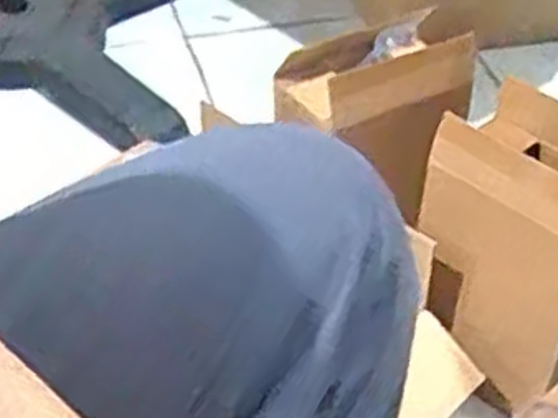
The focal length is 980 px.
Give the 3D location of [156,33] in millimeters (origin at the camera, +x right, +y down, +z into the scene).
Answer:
(-177, -254, 1429)

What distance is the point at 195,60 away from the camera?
4.589 ft

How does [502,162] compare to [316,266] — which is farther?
[502,162]

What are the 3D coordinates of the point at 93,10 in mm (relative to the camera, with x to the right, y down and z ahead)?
(-256, -276, 1378)

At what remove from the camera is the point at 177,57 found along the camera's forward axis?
140.2 cm

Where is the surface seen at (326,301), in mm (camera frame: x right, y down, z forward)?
(20, 39, 414)

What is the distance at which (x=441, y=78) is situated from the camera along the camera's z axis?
2.957 ft

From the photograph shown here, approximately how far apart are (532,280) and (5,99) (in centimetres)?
75.0

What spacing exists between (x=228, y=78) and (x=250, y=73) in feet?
0.102

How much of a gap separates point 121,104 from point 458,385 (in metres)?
0.617

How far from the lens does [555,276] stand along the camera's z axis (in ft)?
2.646

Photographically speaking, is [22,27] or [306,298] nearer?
[306,298]

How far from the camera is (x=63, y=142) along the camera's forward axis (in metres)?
1.269

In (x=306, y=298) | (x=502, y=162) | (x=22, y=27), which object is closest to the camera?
(x=306, y=298)

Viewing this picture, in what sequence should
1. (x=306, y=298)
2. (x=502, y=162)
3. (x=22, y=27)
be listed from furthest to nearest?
1. (x=22, y=27)
2. (x=502, y=162)
3. (x=306, y=298)

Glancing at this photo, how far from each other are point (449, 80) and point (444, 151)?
0.099 meters

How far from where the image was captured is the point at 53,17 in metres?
1.340

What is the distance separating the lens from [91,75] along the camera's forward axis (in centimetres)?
128.2

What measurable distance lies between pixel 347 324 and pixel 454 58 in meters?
0.523

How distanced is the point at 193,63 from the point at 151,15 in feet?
0.371

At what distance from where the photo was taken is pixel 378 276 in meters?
0.430

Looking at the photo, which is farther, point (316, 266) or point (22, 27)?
point (22, 27)

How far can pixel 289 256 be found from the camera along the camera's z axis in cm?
41.4
